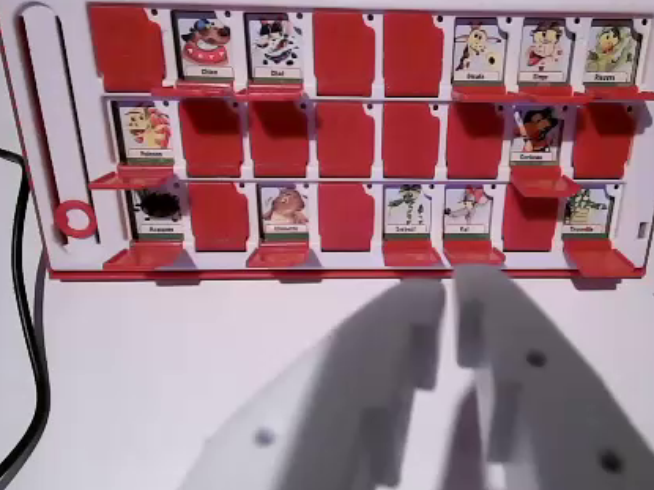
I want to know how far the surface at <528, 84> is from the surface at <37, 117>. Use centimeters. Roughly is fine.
23 cm

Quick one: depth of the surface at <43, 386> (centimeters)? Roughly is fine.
28 cm

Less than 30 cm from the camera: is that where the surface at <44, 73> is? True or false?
true

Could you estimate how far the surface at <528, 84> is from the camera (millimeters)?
252 mm

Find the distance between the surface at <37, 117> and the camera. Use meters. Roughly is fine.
0.27 m

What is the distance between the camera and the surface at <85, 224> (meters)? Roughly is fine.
0.29 m

